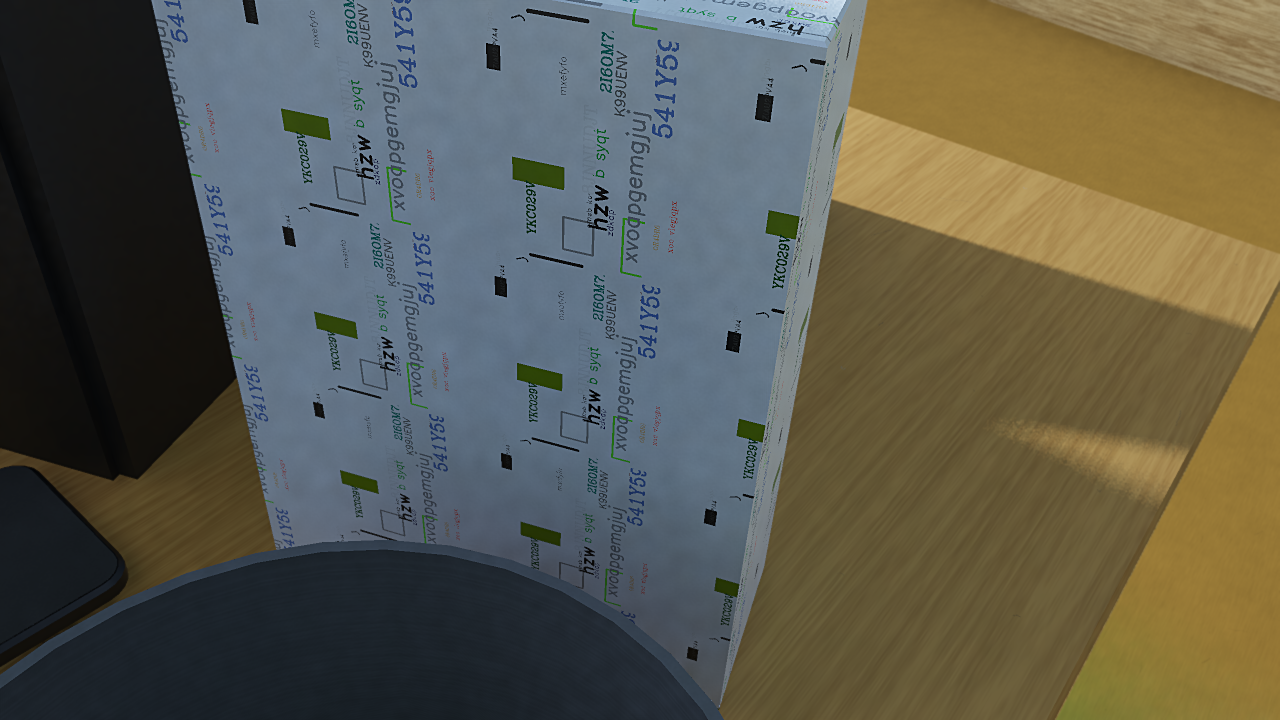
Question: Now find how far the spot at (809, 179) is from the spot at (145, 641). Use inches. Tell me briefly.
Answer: They're about 7.0in apart.

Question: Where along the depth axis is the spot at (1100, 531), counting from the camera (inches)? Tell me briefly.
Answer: Looks like 15.8in.

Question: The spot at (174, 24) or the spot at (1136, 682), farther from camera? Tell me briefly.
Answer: The spot at (1136, 682), by depth.

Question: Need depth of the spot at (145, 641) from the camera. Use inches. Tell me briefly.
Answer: Estimated at 9.6in.

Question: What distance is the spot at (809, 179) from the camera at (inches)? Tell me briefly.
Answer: Depth: 8.9in.

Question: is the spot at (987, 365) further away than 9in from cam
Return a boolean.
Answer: true

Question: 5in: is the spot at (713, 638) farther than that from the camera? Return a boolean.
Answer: true

